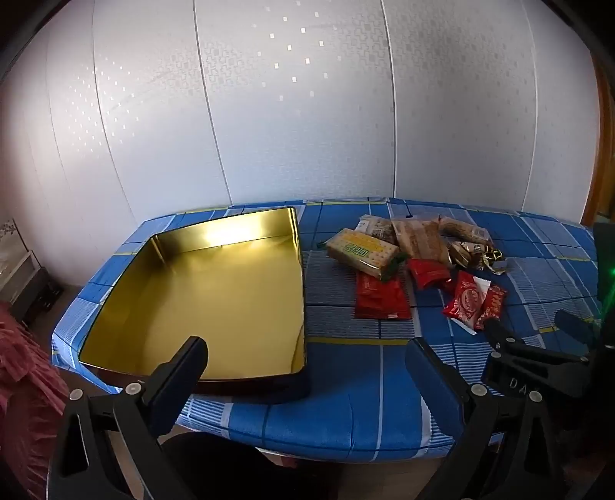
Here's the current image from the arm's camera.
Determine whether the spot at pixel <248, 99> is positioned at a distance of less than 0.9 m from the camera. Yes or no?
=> yes
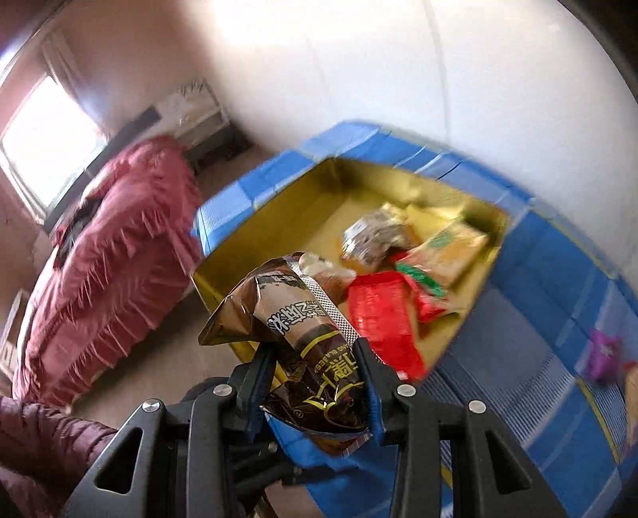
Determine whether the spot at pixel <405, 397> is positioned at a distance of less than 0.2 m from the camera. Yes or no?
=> yes
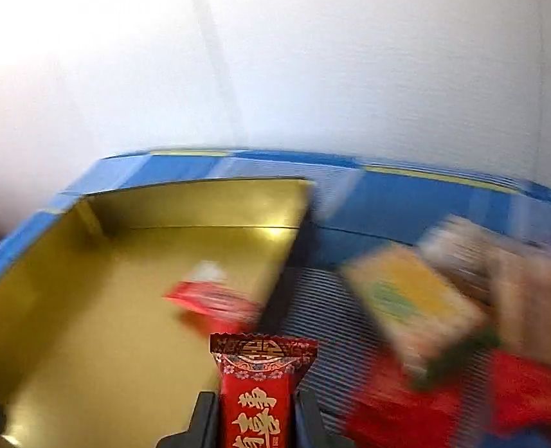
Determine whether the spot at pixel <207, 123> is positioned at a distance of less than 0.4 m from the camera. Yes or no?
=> no
